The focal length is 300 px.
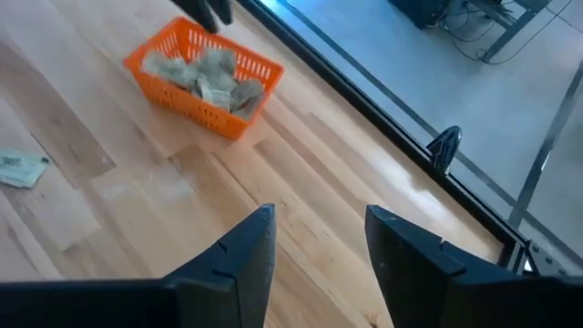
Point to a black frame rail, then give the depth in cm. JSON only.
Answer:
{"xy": [376, 114], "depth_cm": 45.0}

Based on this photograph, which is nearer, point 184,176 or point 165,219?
point 165,219

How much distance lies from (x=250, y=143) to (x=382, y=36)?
216.1cm

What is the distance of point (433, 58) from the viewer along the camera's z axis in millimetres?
2227

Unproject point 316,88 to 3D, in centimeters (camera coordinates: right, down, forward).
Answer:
(3.4, -11.9, 46.1)

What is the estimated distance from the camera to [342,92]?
1.531ft

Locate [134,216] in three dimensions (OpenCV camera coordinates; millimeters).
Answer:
(-157, 50, 289)

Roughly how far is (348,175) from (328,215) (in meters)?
0.068

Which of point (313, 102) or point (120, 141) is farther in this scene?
point (313, 102)

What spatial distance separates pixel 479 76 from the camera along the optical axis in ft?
7.539

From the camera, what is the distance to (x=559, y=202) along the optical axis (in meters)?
1.824

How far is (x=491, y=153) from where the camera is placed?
1.876 m

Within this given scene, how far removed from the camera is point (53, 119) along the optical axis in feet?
1.029

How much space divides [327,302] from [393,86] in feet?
6.119

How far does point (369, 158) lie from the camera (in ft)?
1.372

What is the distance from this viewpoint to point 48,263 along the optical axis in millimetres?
249

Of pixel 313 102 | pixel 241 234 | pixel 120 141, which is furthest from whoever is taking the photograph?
pixel 313 102

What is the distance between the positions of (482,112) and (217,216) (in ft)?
7.517
